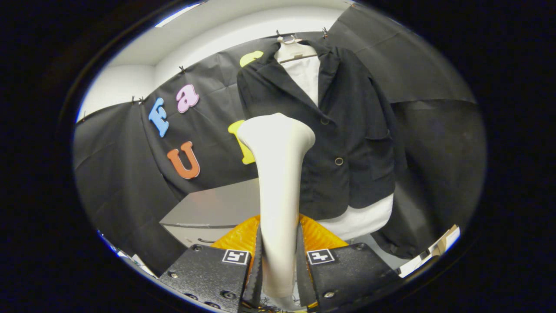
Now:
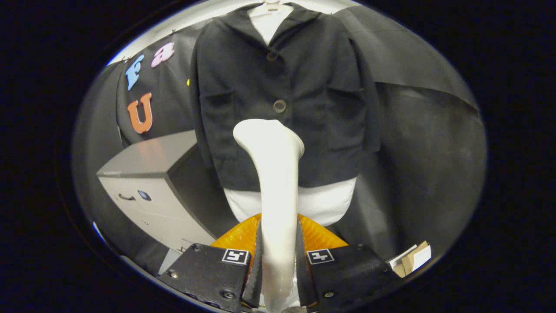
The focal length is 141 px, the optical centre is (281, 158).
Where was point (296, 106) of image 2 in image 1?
[349, 158]
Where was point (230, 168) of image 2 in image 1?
[308, 207]
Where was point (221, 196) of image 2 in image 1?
hidden
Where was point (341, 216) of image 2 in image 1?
[385, 222]
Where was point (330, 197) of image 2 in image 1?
[376, 211]
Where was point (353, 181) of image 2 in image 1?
[392, 195]
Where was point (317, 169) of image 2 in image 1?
[366, 195]
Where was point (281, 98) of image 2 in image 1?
[339, 156]
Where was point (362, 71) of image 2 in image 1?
[384, 112]
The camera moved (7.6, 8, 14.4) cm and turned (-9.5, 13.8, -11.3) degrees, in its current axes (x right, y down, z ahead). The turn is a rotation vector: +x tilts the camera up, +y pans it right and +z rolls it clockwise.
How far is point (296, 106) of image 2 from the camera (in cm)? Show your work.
Same point in image 1: (349, 158)
Lens distortion: too large to triangulate
Depth by eye ≈ 25.1 cm
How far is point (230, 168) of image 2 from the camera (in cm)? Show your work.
Same point in image 1: (308, 207)
Lens distortion: too large to triangulate
Depth by eye ≈ 29.0 cm
